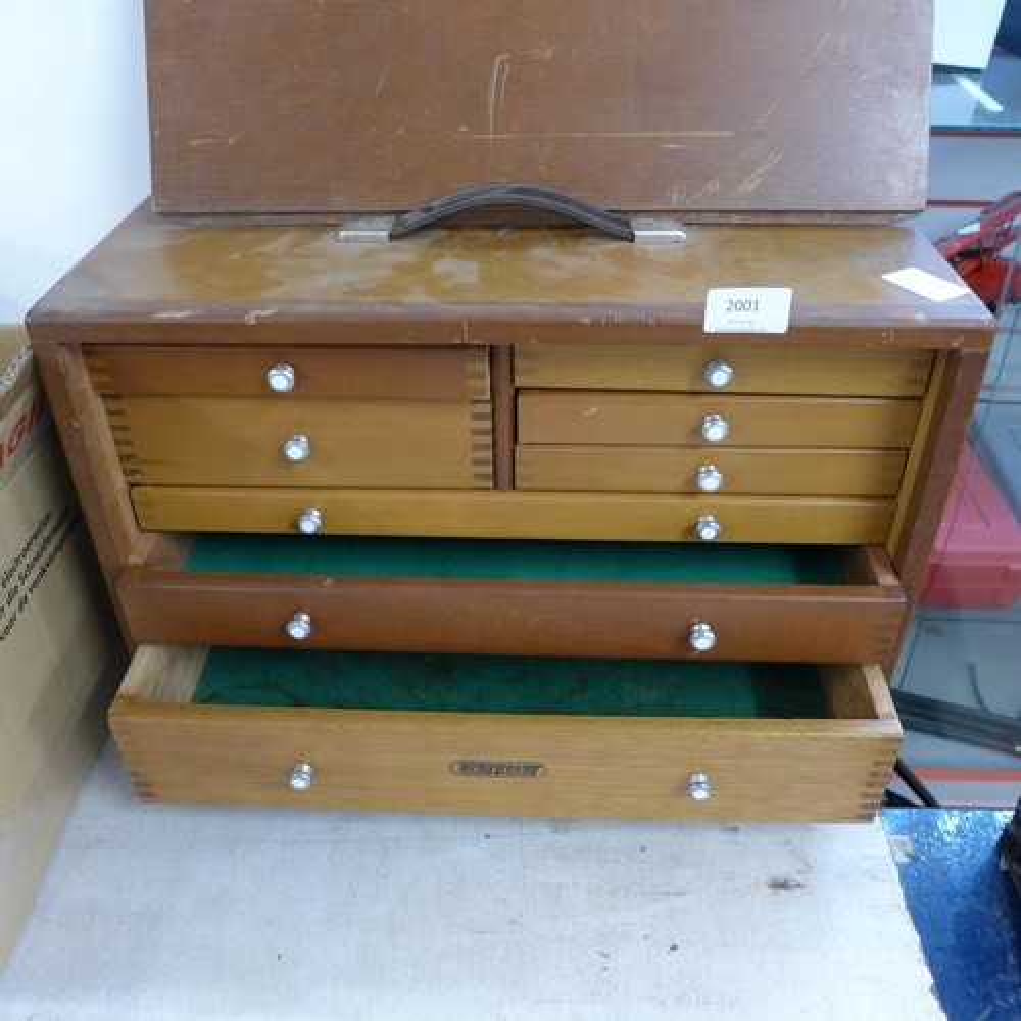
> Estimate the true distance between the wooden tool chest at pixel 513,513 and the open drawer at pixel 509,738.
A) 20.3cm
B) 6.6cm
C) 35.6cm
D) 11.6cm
D
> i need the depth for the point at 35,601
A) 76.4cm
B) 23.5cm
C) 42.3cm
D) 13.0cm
A
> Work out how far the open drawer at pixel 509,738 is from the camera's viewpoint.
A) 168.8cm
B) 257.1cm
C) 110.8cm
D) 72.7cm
D
